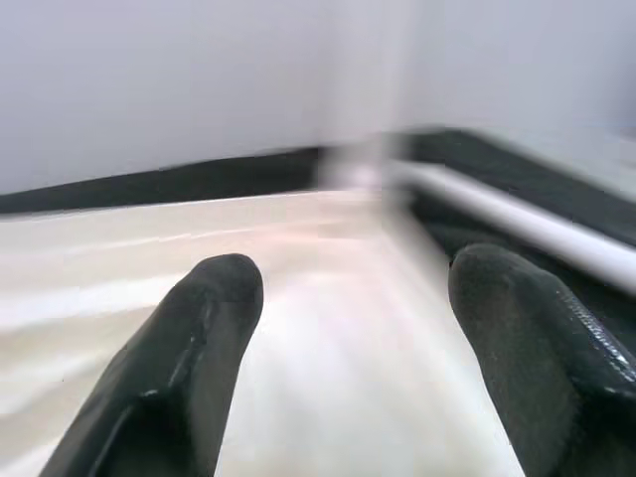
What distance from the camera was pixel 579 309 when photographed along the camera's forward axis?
2.61 inches

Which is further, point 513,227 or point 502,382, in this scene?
point 513,227

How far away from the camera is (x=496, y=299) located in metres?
0.080

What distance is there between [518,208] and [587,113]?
2.217 ft

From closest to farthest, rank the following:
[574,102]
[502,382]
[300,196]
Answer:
[502,382] < [300,196] < [574,102]

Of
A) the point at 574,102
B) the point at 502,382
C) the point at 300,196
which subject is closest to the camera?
the point at 502,382

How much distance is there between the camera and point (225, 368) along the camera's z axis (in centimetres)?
7.4

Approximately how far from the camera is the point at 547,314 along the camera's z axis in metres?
0.066

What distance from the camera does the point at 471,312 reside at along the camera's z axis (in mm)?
93

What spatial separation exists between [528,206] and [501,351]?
353mm

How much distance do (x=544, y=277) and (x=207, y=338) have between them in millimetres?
61

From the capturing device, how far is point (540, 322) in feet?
0.217

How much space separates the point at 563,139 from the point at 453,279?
95.5 cm

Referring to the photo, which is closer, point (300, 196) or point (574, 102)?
point (300, 196)

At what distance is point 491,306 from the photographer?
0.082m

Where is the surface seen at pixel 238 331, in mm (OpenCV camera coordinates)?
(-17, 20, 85)

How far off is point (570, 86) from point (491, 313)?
3.113 ft

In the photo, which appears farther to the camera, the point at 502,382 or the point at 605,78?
the point at 605,78

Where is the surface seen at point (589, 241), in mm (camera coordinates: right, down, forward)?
(226, 3, 339)

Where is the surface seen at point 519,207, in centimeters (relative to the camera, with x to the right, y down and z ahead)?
(19.0, -3.0, 38.8)

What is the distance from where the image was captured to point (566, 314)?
6.5 centimetres

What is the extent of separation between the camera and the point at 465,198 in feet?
1.375

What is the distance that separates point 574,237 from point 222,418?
36.1 cm
